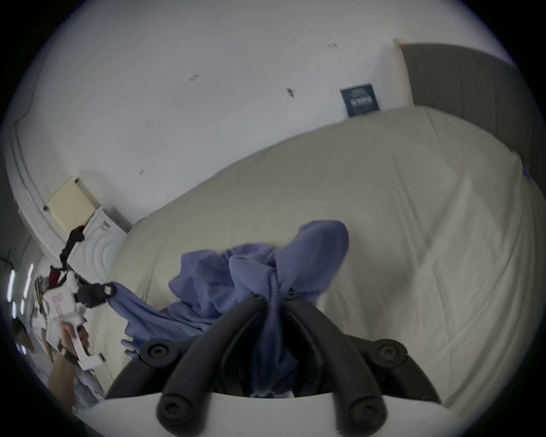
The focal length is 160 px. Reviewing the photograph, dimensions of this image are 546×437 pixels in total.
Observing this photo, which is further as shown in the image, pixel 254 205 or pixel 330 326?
pixel 254 205

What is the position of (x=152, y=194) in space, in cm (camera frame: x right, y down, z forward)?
(-83.5, -17.0, 90.7)

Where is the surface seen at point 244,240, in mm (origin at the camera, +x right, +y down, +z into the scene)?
(-58, 45, 326)

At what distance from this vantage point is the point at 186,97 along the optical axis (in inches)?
21.23

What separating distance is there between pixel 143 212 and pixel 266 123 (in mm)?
1139

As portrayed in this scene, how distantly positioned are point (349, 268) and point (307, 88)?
73.0cm

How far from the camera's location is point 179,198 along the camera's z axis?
0.793 metres

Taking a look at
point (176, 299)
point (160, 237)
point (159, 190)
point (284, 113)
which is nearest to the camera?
point (176, 299)

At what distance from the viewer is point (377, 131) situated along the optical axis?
15.31 inches

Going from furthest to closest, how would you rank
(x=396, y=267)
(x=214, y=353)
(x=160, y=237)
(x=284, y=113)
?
(x=284, y=113)
(x=160, y=237)
(x=396, y=267)
(x=214, y=353)

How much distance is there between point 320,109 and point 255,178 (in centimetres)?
47.4

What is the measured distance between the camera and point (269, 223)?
0.326m

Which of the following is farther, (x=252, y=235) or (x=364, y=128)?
(x=364, y=128)

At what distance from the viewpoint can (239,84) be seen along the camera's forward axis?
532 mm

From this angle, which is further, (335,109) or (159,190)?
(159,190)

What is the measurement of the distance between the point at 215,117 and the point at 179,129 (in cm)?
20.4

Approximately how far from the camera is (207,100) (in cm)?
56.6

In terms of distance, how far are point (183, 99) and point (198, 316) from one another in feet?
2.770

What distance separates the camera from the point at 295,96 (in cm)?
57.7

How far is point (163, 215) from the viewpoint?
741mm

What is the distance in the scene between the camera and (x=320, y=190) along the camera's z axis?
32.5 centimetres

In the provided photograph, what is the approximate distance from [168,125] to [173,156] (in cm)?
17.5

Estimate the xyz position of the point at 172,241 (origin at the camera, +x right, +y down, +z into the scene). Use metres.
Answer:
(-0.342, 0.079, 0.476)
